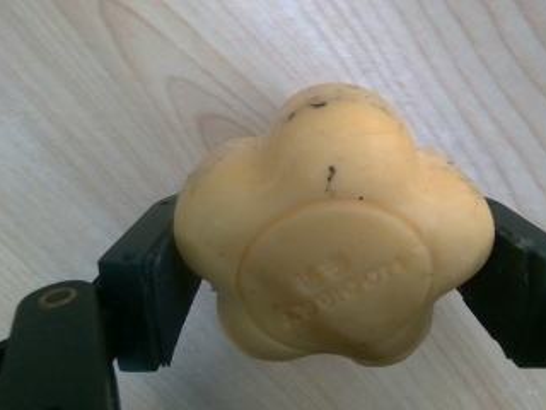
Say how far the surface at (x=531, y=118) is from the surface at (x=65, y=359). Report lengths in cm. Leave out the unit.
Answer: 13.8
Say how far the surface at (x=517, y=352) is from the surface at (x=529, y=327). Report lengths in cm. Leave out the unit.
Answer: 0.7
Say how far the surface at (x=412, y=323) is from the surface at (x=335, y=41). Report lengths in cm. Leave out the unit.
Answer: 8.8
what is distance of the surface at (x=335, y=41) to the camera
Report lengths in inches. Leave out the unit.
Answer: 4.5
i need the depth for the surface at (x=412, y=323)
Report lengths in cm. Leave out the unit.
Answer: 6.5
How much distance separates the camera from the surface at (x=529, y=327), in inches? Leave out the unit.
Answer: 2.6
